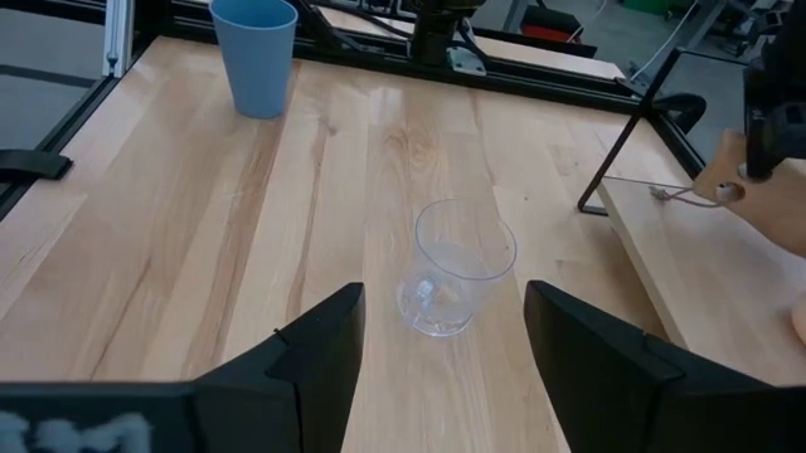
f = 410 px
### If this photo were printed across a two-page spread, which page would the wooden board located at (x=723, y=281) be on, right or left?
A) left B) right
B

### If the robot turns its camera a little to the right, does the blue cup located at (x=258, y=77) move toward the middle of the view?
A) no B) yes
A

